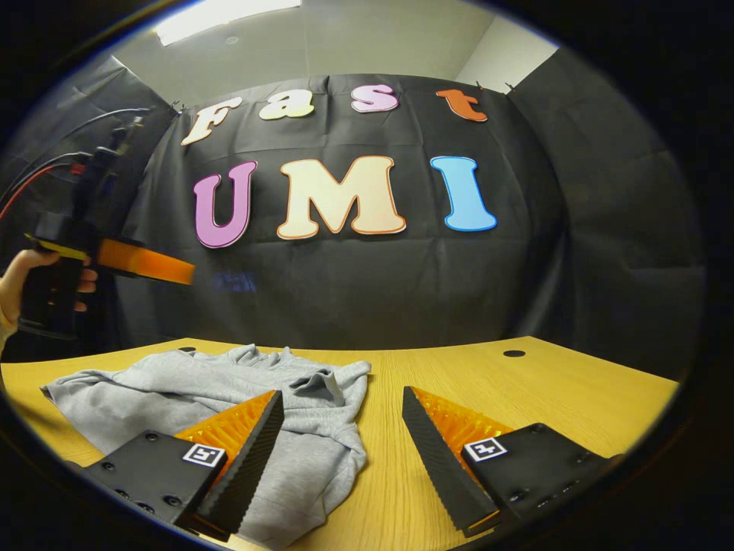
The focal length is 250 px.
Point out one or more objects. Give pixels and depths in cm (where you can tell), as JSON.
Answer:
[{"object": "cuff", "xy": [319, 383]}, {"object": "grey zip-neck sweatshirt", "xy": [189, 390], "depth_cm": 25.9}, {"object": "wooden table", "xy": [540, 383]}]

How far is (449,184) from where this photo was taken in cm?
69.0

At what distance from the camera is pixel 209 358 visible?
1.483 feet

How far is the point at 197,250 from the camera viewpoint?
69.1 cm

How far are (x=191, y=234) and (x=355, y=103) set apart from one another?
2.752ft

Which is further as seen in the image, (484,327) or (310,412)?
(484,327)

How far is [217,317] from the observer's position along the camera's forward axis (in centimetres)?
69.0

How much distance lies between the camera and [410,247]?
2.227 ft

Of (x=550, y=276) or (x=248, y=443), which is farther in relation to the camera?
(x=550, y=276)

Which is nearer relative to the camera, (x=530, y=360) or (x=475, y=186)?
(x=530, y=360)

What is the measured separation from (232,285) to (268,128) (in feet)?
2.196

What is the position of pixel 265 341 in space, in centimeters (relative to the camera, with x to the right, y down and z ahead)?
(-31.0, 23.3, 68.8)

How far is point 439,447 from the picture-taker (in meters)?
0.076

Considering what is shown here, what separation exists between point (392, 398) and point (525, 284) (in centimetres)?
61.1

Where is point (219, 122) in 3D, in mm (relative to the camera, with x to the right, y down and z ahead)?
(-601, -762, 702)

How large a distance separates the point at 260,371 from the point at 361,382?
194 millimetres

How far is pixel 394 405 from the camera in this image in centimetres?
32.0

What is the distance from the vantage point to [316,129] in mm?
708
